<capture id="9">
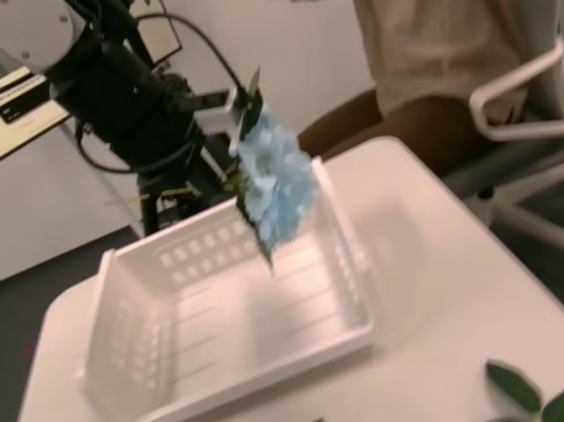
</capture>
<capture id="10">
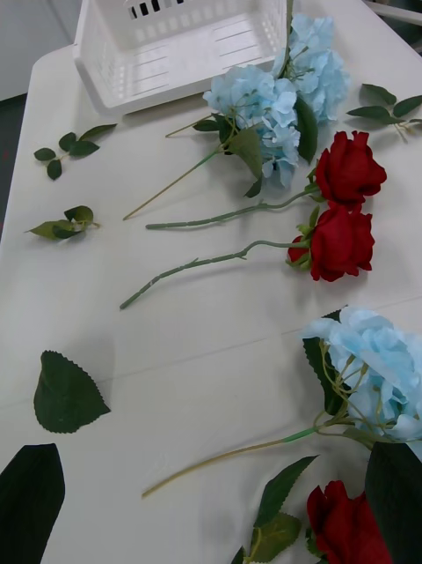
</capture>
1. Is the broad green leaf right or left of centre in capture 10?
Left.
